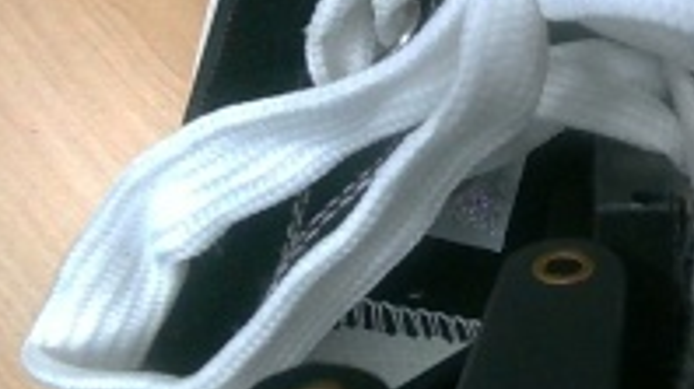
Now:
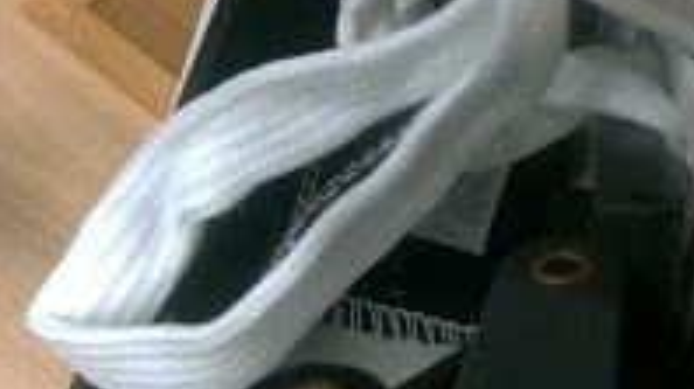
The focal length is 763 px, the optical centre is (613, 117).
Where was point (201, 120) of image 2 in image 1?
moved
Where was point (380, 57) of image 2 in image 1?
moved
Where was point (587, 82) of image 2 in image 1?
moved
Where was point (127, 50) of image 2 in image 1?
out of view
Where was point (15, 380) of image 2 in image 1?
out of view
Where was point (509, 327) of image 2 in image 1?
on the gripper
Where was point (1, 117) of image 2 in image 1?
out of view
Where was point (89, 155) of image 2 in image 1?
out of view
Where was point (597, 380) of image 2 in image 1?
on the gripper
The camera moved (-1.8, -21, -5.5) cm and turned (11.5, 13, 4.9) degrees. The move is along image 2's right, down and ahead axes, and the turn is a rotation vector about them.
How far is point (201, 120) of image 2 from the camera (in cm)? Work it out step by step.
Same point in image 1: it moved, so can't triangulate
Depth ≈ 9.2 cm
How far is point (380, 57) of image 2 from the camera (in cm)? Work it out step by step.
Same point in image 1: it moved, so can't triangulate
Depth ≈ 9.1 cm
